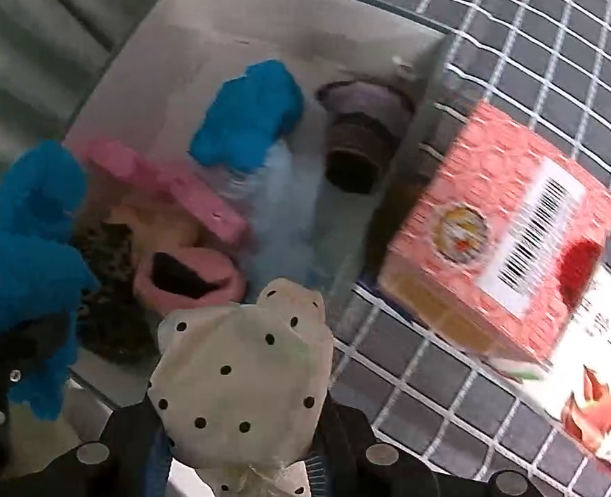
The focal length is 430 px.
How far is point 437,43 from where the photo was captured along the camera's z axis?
242 millimetres

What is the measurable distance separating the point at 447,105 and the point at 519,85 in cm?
7.2

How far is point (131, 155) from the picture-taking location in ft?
0.869

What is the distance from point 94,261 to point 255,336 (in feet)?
0.738

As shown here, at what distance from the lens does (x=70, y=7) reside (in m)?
0.641

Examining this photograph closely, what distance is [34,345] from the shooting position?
0.139m

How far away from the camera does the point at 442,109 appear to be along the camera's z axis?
1.050ft

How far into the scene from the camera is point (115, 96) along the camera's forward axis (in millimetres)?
276

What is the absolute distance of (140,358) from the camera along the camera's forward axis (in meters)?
0.277

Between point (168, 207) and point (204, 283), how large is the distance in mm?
77

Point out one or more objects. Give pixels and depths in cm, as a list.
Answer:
- shared white box (122, 76): 27.2 cm

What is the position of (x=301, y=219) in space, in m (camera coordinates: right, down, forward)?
(-0.002, -0.018, 0.276)

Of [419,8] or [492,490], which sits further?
[419,8]

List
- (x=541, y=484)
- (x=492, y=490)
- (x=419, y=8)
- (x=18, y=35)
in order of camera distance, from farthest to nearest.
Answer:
(x=18, y=35) > (x=419, y=8) > (x=541, y=484) > (x=492, y=490)

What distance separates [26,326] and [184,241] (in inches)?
6.21

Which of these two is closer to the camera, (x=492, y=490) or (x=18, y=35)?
(x=492, y=490)

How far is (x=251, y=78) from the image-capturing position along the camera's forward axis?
0.888 ft

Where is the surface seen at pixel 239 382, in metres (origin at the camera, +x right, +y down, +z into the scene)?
(-0.014, 0.029, 0.088)
